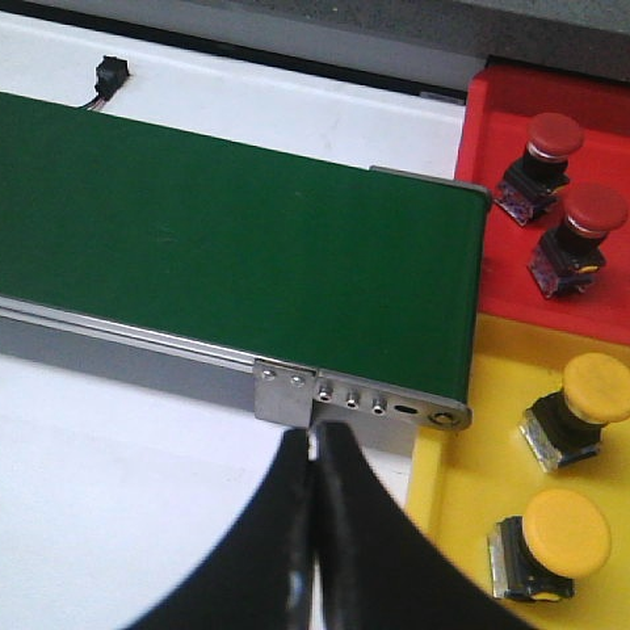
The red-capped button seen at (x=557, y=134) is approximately 35 mm in width.
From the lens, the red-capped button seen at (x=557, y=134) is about 427 mm away.
